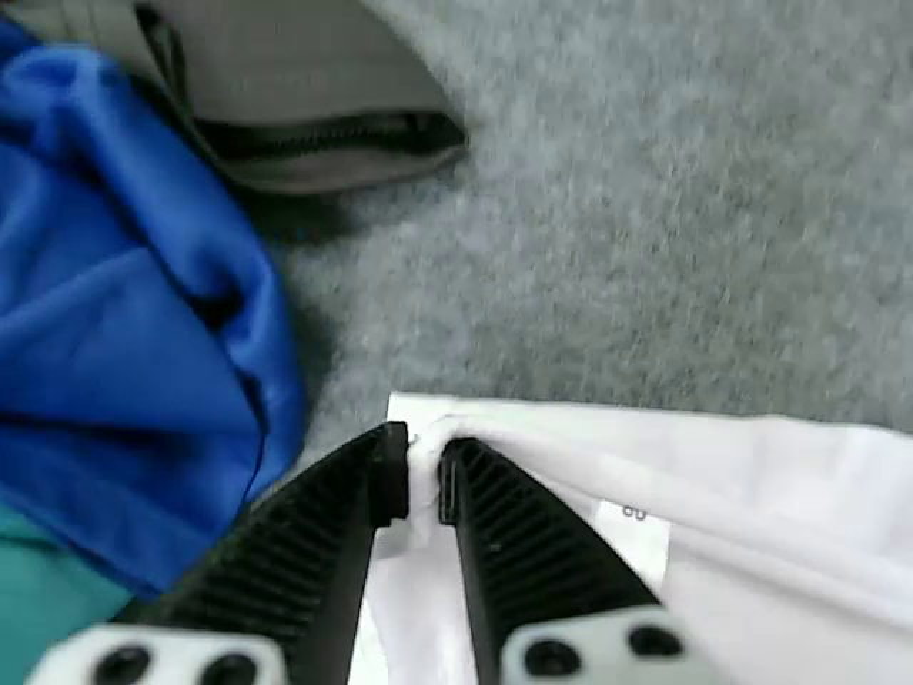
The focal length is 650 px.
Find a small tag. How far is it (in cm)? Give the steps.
Pixel: (635, 534)
Endpoints: (609, 503), (667, 564)
Size in pixels = sqrt((667 - 609)^2 + (564 - 503)^2) = 84 px
Physical size: about 1.9 cm
Distance from the camera = focal length * physical size / size in pixels = 650 * 1.9 / 84 = 14.7 cm
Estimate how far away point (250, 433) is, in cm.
16.3
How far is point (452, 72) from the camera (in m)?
0.19
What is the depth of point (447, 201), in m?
0.19
